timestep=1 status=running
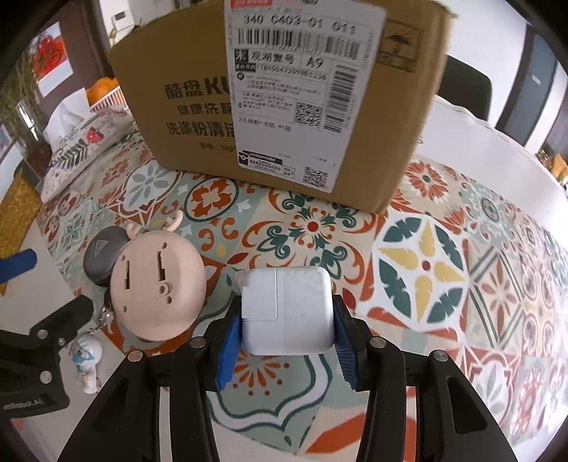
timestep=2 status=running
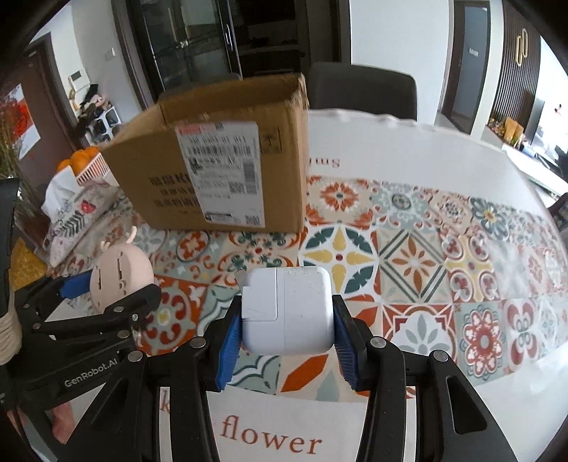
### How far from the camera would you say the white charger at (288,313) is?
9.7 cm.

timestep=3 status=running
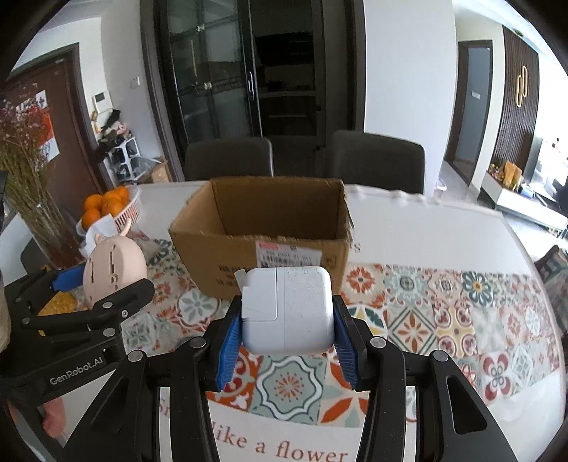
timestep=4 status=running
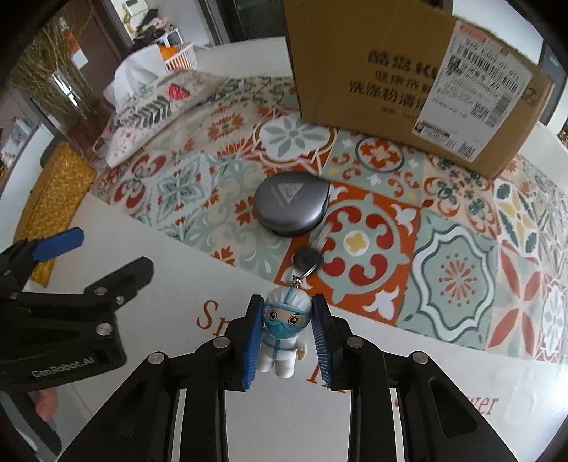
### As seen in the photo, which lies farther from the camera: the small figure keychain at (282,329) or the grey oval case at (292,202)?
The grey oval case.

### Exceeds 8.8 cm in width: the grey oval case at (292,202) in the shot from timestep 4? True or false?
False.

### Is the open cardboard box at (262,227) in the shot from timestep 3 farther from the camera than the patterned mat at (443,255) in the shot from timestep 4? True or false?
True.

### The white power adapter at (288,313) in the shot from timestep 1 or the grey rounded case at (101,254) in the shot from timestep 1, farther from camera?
The grey rounded case.

